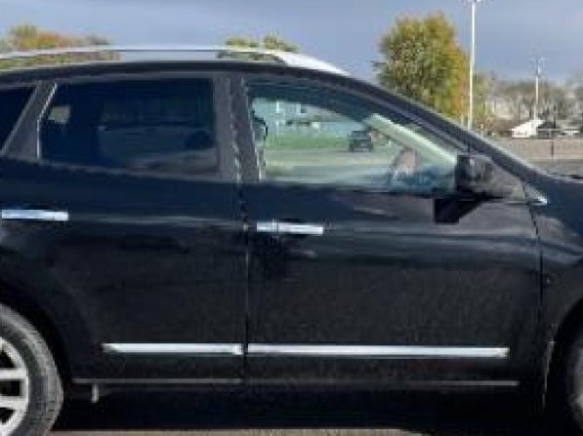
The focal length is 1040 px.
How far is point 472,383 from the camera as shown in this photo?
15.5 feet

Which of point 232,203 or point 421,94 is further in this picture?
point 421,94

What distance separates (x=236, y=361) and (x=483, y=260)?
118 centimetres

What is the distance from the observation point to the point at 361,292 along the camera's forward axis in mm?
4592

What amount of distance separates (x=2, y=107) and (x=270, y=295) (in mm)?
1478

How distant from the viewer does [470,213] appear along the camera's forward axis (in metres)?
4.62

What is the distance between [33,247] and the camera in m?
4.52

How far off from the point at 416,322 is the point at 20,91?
207 centimetres

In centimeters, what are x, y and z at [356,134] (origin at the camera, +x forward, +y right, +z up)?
(473, 29, 37)

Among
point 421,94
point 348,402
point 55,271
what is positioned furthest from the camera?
point 421,94

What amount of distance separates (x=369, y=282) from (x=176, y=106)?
1172 millimetres

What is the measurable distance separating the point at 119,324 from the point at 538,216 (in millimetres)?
1910

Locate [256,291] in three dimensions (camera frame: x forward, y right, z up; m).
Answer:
(4.58, -0.16, -0.32)

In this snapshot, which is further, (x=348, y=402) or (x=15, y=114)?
(x=348, y=402)

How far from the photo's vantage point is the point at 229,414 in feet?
17.8

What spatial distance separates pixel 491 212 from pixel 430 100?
55823mm

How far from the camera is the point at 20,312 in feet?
15.2

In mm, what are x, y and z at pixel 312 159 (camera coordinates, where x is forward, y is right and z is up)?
(4695, 95, 258)

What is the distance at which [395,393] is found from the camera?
5.84 m

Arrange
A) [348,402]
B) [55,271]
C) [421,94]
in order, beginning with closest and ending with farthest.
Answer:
[55,271] → [348,402] → [421,94]

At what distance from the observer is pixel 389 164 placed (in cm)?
469

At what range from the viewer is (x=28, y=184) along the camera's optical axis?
15.0 feet

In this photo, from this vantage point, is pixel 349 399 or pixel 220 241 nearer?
pixel 220 241
